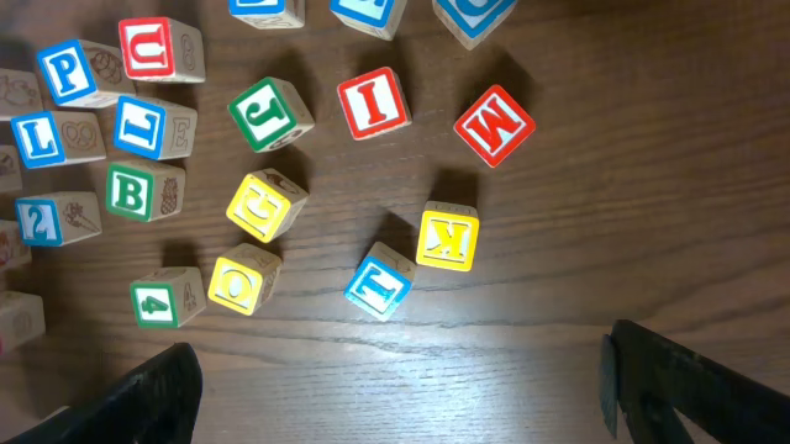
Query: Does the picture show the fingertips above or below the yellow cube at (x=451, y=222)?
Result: below
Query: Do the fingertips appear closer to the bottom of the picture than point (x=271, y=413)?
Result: no
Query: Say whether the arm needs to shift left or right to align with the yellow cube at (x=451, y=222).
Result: right
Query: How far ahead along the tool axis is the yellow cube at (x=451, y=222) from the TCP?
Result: 12.0 cm
